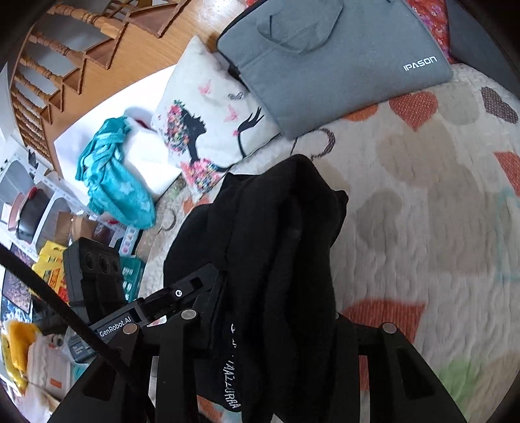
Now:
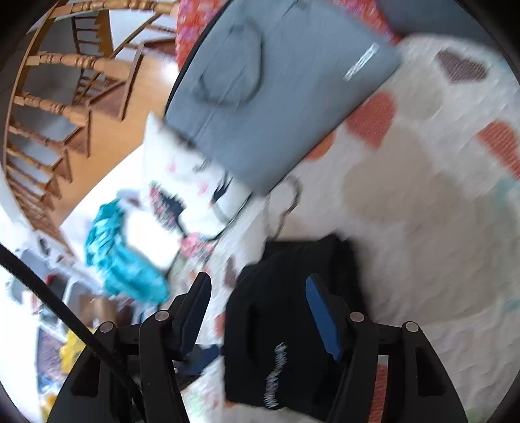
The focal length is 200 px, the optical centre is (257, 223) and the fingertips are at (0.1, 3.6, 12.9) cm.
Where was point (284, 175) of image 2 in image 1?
[318, 126]
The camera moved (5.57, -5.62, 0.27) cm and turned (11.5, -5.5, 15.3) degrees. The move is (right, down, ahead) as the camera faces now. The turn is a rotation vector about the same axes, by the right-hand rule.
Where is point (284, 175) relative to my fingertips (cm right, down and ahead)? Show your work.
Match in image 1: (318, 126)
Lens distortion: too large to triangulate
Depth by eye ≈ 35.1 cm
Right of the camera ≈ 4.9 cm
Down from the camera ≈ -8.7 cm
From the fingertips = (right, down, depth) − fingertips = (4.9, -8.7, 35.1) − (0.1, 3.6, 12.9) = (4.8, -12.3, 22.2) cm
Between the fingers? no
